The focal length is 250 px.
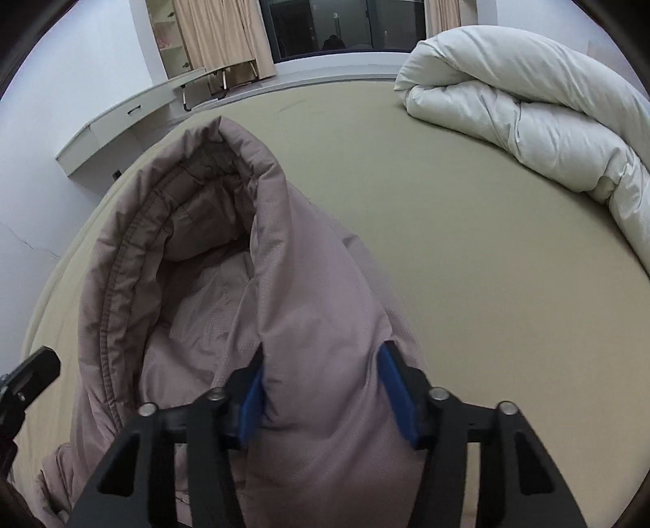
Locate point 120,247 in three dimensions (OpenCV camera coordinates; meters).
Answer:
(-0.131, -0.022, 0.116)

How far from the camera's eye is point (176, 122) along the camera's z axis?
1292 millimetres

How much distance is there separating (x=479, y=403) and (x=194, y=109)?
6.723 feet

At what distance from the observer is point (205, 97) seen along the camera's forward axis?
148.3 centimetres

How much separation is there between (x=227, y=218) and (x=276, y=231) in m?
0.082

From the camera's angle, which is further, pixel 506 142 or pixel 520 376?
pixel 506 142

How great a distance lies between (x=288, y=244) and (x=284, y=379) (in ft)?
0.190

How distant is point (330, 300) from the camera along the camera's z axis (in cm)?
11.2

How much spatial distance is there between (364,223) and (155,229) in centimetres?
17.5

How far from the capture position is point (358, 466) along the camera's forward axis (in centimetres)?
8.3

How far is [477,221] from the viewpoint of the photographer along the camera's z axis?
21.1 centimetres

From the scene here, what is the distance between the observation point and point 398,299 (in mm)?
171

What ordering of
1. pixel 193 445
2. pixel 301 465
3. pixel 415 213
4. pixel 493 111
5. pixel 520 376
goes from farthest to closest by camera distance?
1. pixel 493 111
2. pixel 415 213
3. pixel 520 376
4. pixel 301 465
5. pixel 193 445

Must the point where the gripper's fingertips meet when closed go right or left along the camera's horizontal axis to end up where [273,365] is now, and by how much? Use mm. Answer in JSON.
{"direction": "left", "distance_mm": 22}

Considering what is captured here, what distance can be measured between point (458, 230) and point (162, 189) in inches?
9.63

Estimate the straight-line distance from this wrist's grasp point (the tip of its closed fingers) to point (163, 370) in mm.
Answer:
120

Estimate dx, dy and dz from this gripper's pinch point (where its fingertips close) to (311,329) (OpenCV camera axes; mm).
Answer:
(-7, -17, -27)

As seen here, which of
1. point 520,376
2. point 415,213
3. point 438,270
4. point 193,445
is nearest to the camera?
point 193,445

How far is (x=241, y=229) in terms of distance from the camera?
0.184 m

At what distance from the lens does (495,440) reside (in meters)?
0.050

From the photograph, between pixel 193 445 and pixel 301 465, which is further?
pixel 301 465

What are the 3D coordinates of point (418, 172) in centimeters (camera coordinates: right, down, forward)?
(11.5, -13.6, 27.2)

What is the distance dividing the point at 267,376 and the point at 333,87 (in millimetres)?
961

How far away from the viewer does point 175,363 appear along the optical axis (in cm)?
14.7

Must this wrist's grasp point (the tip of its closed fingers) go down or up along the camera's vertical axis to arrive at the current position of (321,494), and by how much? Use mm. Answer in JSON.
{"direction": "down", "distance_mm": 55}

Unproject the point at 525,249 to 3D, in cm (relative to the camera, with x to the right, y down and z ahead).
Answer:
(19.3, -3.1, 18.2)

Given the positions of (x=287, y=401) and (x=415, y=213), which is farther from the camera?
(x=415, y=213)
